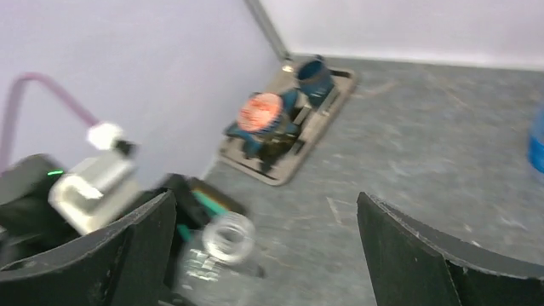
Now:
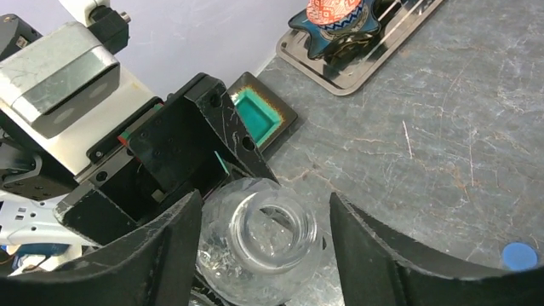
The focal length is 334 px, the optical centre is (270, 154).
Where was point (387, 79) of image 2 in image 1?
[311, 167]
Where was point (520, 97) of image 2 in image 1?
[406, 166]
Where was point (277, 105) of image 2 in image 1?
[222, 201]
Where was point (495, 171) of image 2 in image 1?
hidden
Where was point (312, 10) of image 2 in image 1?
[243, 121]
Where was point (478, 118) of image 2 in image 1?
[381, 185]
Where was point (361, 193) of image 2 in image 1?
[306, 263]
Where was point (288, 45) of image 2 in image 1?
[226, 150]
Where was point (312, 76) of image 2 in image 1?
[249, 172]
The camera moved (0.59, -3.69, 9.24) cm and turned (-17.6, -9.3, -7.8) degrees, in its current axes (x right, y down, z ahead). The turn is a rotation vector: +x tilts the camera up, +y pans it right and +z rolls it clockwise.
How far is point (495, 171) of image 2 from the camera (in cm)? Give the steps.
In image 1: hidden, so can't triangulate
Estimated depth: about 42.8 cm
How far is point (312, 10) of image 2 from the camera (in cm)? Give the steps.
In image 1: (243, 121)
Lens distortion: small
Without the rotation = (243, 121) rotated by (17.6, 9.3, 7.8) degrees = (310, 11)
Parallax in x = 310 - 312 = -2 px, too small to triangulate
Estimated depth: about 65.7 cm
